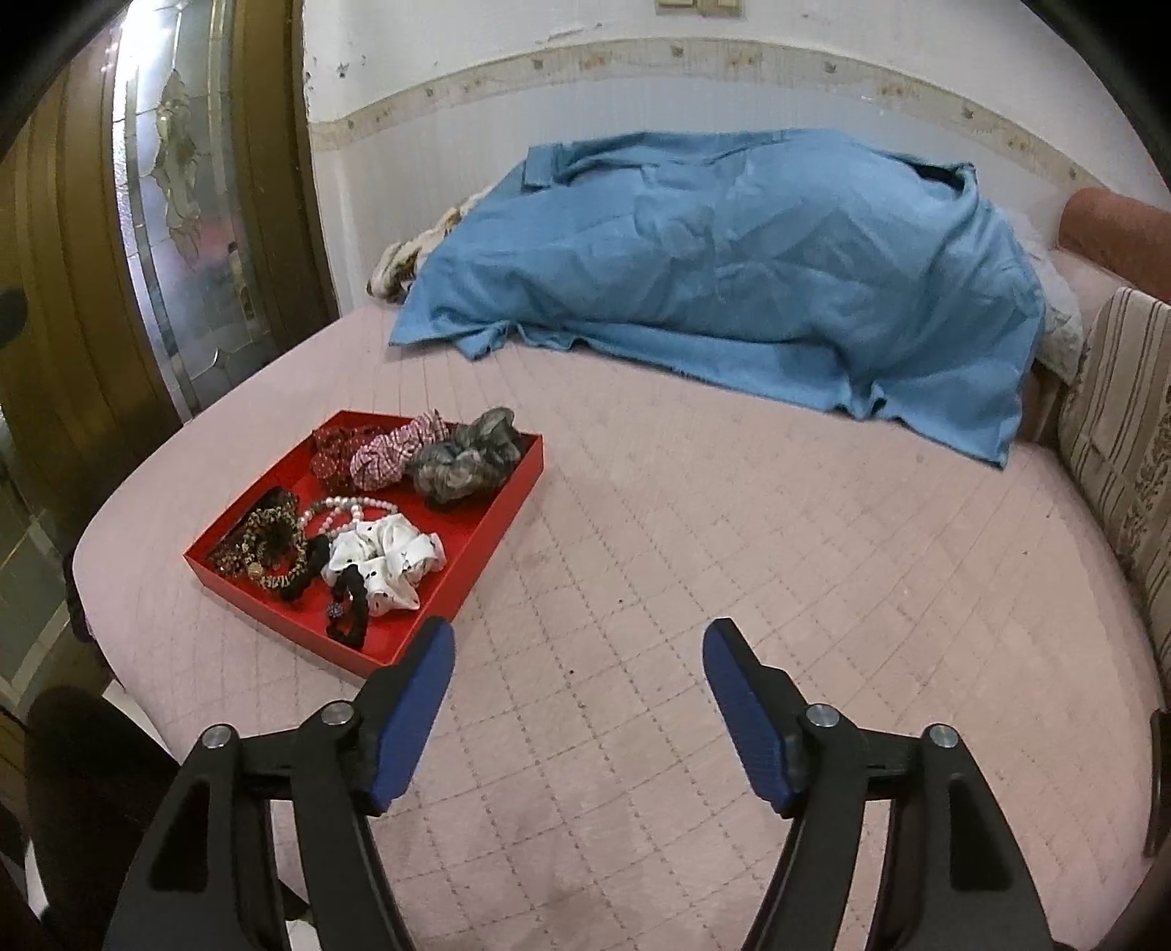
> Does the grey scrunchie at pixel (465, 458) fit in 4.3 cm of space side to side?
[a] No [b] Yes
a
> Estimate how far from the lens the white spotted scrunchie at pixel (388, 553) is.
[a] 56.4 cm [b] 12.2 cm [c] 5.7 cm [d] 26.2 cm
d
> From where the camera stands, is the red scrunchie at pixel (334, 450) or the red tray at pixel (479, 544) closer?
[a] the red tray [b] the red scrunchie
a
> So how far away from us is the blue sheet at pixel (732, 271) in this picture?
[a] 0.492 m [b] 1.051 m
a
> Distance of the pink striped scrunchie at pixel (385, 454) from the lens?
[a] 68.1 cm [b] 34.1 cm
b
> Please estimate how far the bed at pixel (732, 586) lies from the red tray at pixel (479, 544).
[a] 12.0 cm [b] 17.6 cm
b
